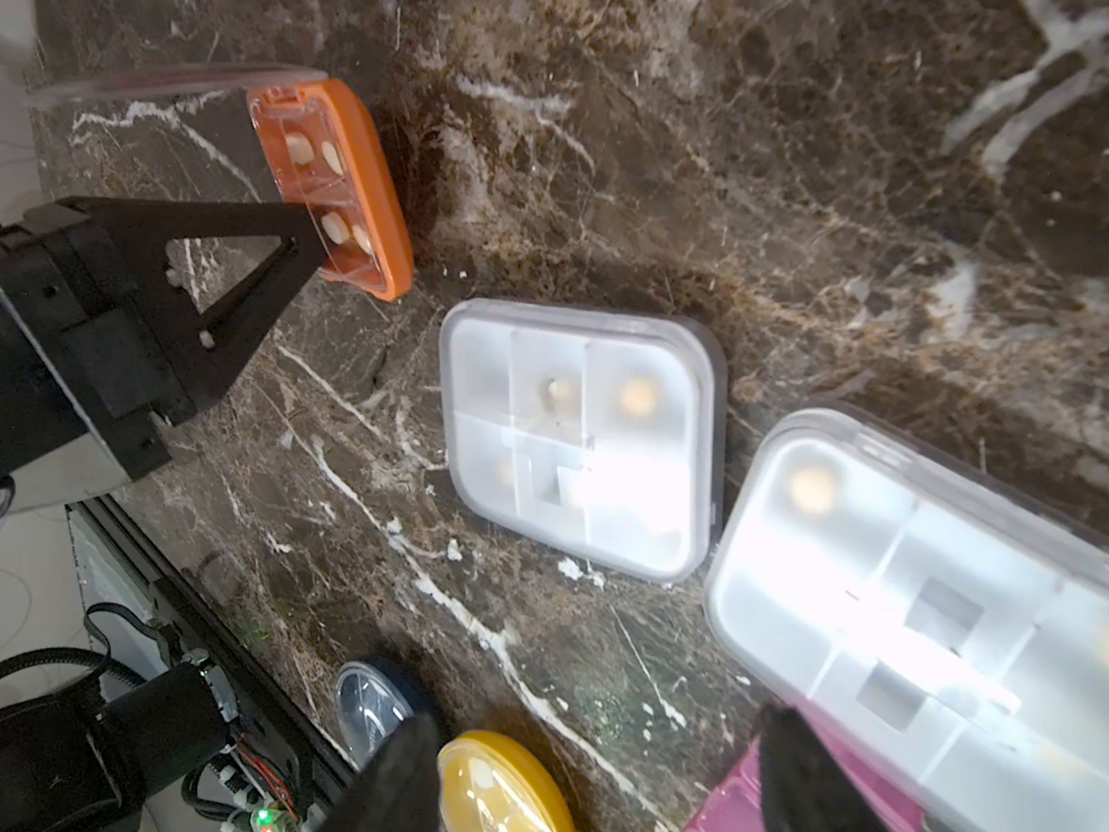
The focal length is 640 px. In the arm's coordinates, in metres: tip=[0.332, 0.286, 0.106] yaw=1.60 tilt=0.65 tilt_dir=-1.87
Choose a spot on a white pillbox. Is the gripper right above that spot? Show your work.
White pillbox: at (580, 442)
Going straight down, the gripper lands at: (787, 535)
Error right in the picture ≈ -0.060 m
Error up in the picture ≈ 0.011 m
Picture right, in the arm's axes = (cos(yaw), sin(yaw)) = (cos(1.60), sin(1.60)) = (-0.029, 1.000)
Picture up, in the arm's axes = (-sin(yaw), cos(yaw)) = (-1.000, -0.029)
Move = error right * picture right + error up * picture up = -0.060 * (-0.029, 1.000) + 0.011 * (-1.000, -0.029) = (-0.009, -0.060) m
Target = tip + move = (0.332, 0.286) + (-0.009, -0.060) = (0.323, 0.226) m
Distance to move = sqrt((-0.009)^2 + (-0.060)^2) = 0.061 m
Lined up (within 0.02 m)? 0.061 >= 0.02, so no
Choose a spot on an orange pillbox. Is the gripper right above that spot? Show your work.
Orange pillbox: at (348, 181)
Going straight down, the gripper lands at: (787, 535)
Error right in the picture ≈ -0.152 m
Error up in the picture ≈ 0.077 m
Picture right, in the arm's axes = (cos(yaw), sin(yaw)) = (cos(1.60), sin(1.60)) = (-0.029, 1.000)
Picture up, in the arm's axes = (-sin(yaw), cos(yaw)) = (-1.000, -0.029)
Move = error right * picture right + error up * picture up = -0.152 * (-0.029, 1.000) + 0.077 * (-1.000, -0.029) = (-0.073, -0.154) m
Target = tip + move = (0.332, 0.286) + (-0.073, -0.154) = (0.259, 0.132) m
Distance to move = sqrt((-0.073)^2 + (-0.154)^2) = 0.170 m
Lined up (within 0.02 m)? 0.170 >= 0.02, so no
